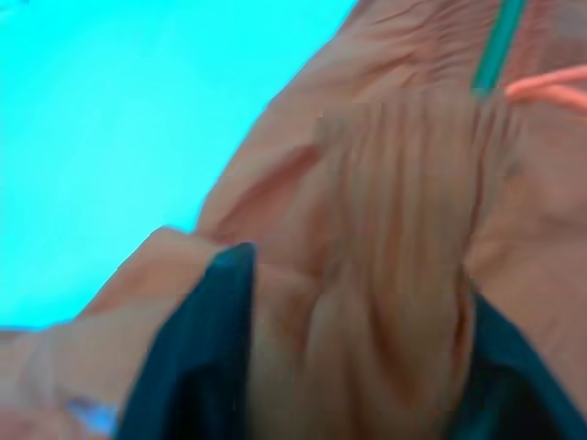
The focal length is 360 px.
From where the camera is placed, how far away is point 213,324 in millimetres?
68

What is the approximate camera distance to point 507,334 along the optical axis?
67 millimetres
